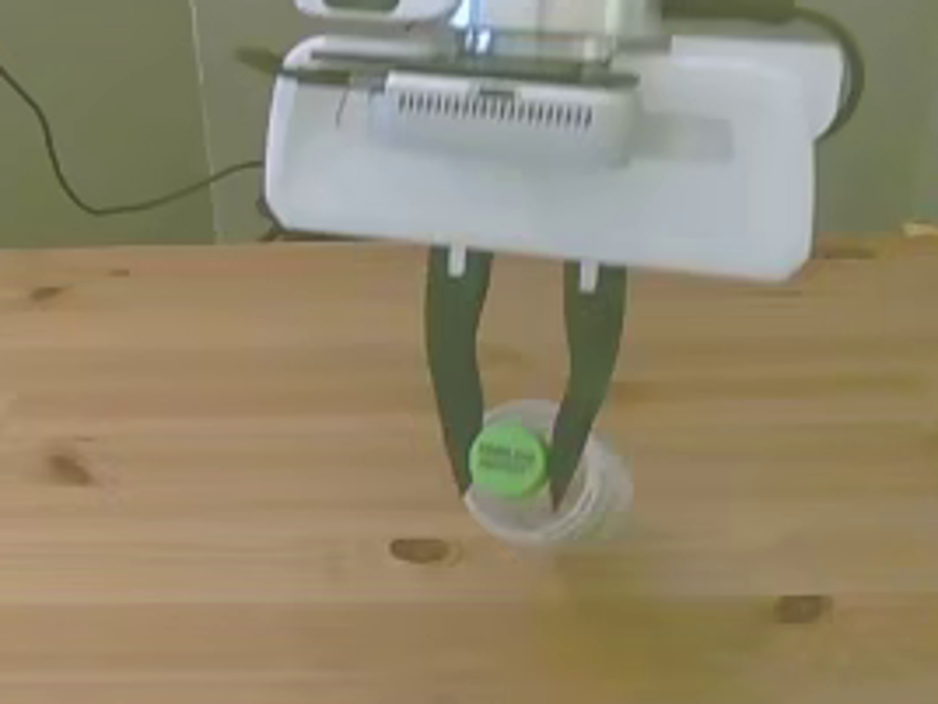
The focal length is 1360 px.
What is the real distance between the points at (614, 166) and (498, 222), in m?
0.047
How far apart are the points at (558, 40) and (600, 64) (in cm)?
1.8
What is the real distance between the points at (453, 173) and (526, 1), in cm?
7.3
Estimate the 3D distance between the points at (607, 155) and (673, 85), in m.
0.033
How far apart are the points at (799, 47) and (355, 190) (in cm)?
16.4
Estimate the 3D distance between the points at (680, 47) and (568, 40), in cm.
3.7
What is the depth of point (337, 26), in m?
0.490
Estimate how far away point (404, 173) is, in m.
0.503
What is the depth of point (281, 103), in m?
0.509
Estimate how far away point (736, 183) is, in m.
0.463
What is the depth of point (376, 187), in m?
0.508
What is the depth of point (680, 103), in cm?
46.6
